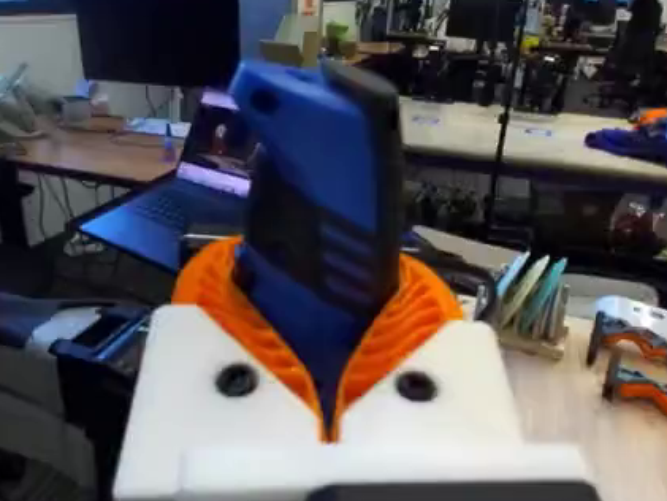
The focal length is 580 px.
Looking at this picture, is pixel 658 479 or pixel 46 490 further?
pixel 46 490

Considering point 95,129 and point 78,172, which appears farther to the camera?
point 95,129

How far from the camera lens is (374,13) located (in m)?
4.083

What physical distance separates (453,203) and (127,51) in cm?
185.6

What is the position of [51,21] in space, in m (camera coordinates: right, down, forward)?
(-1.299, -1.056, 2.590)

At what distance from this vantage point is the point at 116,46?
6.445ft

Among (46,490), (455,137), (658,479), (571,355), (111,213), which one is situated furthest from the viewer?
(455,137)

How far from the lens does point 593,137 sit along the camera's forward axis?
2.409 m

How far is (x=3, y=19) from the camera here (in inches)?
91.96

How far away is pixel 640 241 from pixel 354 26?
2.464 meters

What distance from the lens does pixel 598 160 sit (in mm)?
2257

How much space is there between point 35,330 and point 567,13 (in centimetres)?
544.2

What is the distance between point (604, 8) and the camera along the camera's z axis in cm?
530.1

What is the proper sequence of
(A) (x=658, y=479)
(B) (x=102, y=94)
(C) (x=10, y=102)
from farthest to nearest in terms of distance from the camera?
(B) (x=102, y=94), (C) (x=10, y=102), (A) (x=658, y=479)

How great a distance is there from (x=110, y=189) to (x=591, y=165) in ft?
7.111

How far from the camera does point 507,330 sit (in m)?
0.787

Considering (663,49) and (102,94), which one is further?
(663,49)

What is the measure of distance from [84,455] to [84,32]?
193.9 cm

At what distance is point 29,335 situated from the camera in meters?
0.380

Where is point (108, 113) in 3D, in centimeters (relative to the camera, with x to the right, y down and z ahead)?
(-89.0, -54.3, 224.5)

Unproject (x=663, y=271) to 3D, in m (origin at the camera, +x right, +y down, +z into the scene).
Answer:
(1.111, 0.071, 1.992)

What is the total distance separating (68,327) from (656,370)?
0.698 metres

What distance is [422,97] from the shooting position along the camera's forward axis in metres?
3.362
